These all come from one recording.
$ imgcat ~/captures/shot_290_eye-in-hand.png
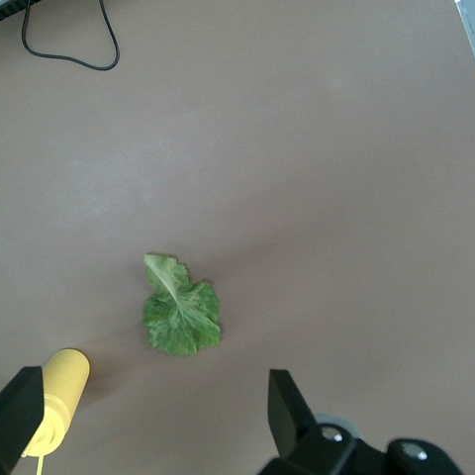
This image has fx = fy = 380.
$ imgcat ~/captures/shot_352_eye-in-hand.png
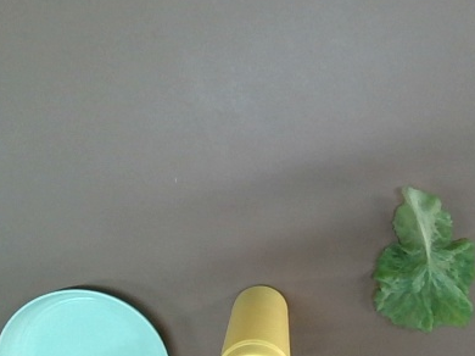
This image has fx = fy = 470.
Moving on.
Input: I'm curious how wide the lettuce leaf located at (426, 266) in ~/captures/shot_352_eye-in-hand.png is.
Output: 10.8 cm
